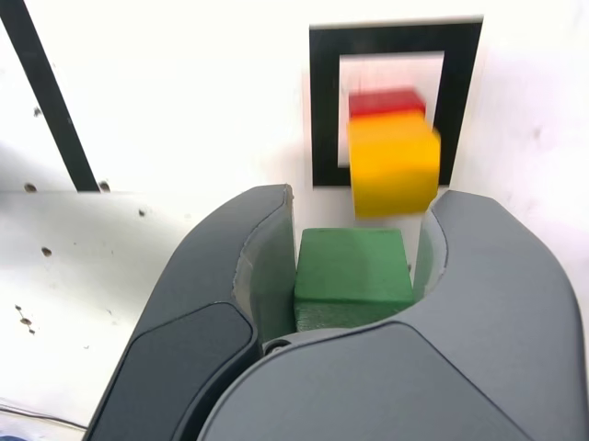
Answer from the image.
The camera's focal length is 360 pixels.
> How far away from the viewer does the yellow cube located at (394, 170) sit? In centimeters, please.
16.3cm
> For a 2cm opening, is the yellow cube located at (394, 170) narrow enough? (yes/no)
no
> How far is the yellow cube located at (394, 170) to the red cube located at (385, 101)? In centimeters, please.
5.9cm
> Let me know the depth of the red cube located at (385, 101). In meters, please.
0.201m
